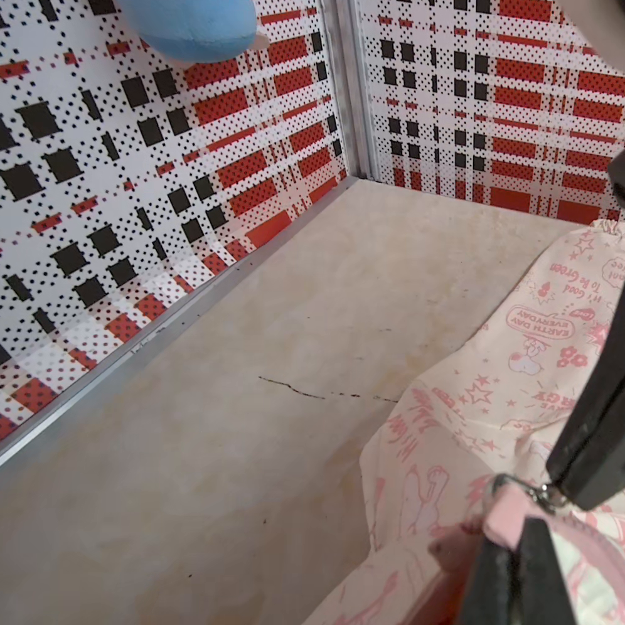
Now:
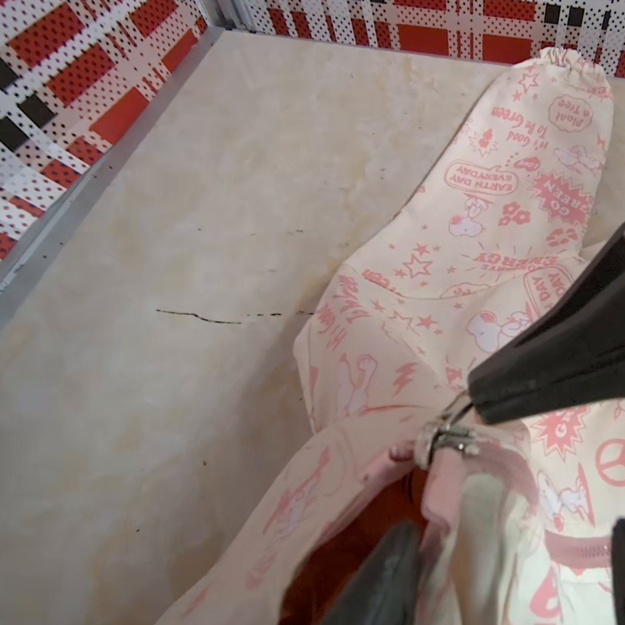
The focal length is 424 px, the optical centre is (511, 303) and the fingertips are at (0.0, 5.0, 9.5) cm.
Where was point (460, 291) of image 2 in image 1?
[520, 426]
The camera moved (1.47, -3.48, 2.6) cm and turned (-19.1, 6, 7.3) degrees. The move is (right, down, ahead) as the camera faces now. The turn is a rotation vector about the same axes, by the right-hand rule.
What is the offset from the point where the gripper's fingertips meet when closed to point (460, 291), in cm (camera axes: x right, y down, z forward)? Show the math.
Same point in image 1: (520, 426)
Lens distortion: small, but non-square pixels can throw off triangulation
Estimated depth ≈ 33.5 cm
Right of the camera = (x - centre x) * depth / focal length = (460 - 511) * 33.5 / 424 = -4.0 cm
Down from the camera = (y - centre y) * depth / focal length = (291 - 303) * 33.5 / 424 = -0.9 cm
Offset = (right, down, depth) - fingertips = (-4.0, -0.9, 33.5) - (0.0, 5.0, 9.5) = (-4.0, -5.9, 24.0) cm
If I closed now, would that point be between the fingertips? no
